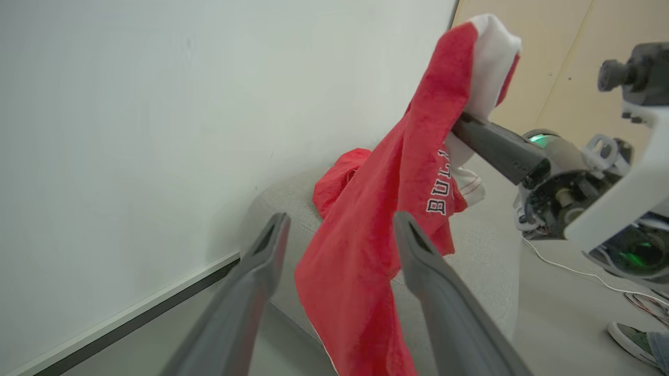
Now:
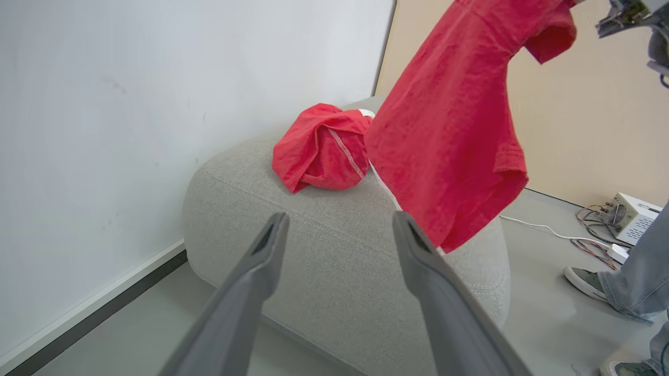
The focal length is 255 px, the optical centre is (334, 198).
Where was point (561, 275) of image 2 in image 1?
[604, 331]
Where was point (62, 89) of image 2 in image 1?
[173, 135]
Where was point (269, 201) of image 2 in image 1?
[307, 226]
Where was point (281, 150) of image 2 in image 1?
[320, 187]
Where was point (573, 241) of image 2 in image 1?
[627, 295]
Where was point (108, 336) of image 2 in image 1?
[173, 321]
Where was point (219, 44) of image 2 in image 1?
[282, 98]
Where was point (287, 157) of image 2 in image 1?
[324, 193]
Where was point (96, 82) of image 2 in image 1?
[194, 130]
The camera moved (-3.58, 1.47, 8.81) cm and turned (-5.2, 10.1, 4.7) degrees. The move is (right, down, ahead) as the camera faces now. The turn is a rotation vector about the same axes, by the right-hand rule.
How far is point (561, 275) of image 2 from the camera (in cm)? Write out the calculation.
Match in image 1: (604, 331)
Lens distortion: too large to triangulate
Estimated depth ≈ 87.2 cm
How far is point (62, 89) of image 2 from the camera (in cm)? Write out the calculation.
Match in image 1: (173, 135)
Lens distortion: too large to triangulate
Estimated depth ≈ 32.2 cm
